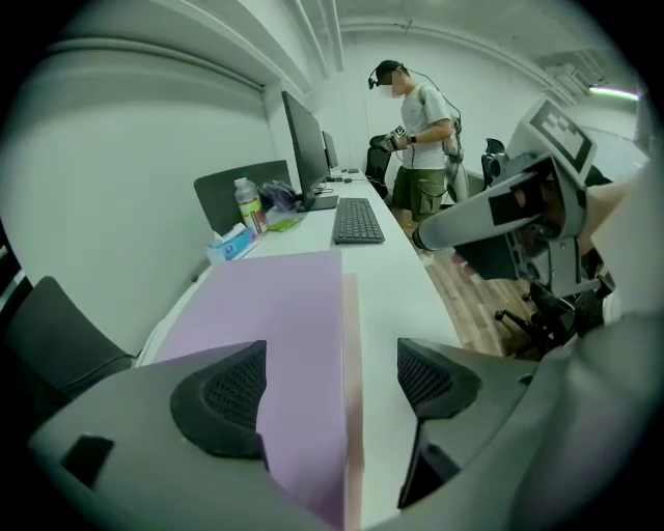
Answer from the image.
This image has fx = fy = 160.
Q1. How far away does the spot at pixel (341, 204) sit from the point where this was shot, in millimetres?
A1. 625 millimetres

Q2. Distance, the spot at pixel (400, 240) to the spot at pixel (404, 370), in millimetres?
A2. 374 millimetres

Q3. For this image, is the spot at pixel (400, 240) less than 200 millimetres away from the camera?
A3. no

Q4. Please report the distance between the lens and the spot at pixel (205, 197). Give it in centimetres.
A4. 37.5 centimetres

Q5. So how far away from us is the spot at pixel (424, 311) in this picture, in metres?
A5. 0.222 metres

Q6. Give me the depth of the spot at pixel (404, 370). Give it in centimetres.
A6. 7.4 centimetres

